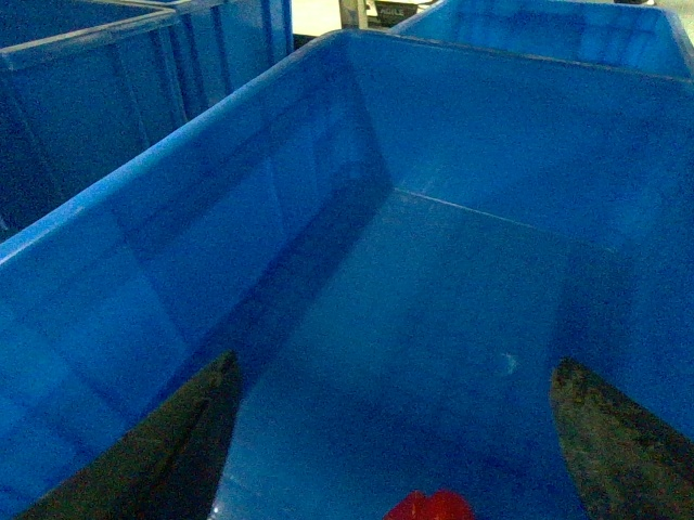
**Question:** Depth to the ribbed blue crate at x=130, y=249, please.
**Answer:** The ribbed blue crate at x=130, y=249 sits about 25.8 centimetres away.

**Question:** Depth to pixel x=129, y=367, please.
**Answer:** Pixel x=129, y=367 sits about 27.9 centimetres away.

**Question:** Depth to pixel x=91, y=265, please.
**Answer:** Pixel x=91, y=265 sits about 23.7 centimetres away.

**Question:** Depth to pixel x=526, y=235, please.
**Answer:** Pixel x=526, y=235 sits about 44.0 centimetres away.

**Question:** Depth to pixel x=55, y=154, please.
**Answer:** Pixel x=55, y=154 sits about 47.4 centimetres away.

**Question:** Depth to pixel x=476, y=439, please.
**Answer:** Pixel x=476, y=439 sits about 30.1 centimetres away.

